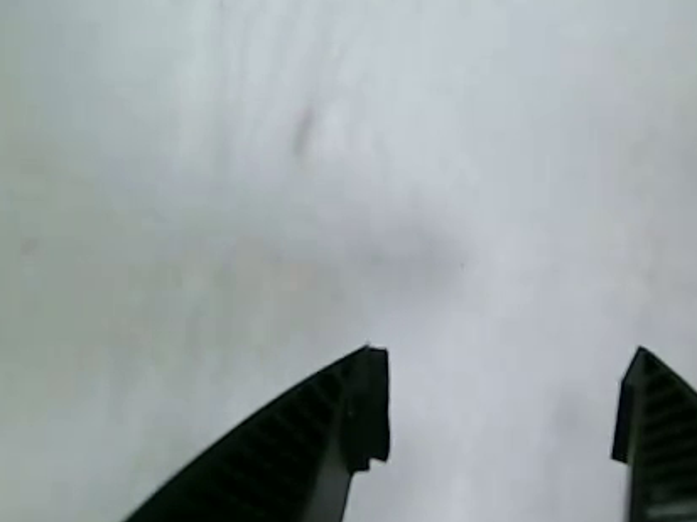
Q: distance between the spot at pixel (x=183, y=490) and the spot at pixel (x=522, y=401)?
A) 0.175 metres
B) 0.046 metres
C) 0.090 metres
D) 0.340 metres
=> C
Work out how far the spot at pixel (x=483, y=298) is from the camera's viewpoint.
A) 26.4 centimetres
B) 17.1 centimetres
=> B
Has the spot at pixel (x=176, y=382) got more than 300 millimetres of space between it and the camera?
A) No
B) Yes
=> A
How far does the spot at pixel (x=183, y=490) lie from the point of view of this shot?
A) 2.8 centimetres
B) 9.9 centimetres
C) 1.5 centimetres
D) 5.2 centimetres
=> B
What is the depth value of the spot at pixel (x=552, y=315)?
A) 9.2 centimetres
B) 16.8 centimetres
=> B
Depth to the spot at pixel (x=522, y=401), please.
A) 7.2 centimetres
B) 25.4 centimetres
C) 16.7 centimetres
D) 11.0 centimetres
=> C
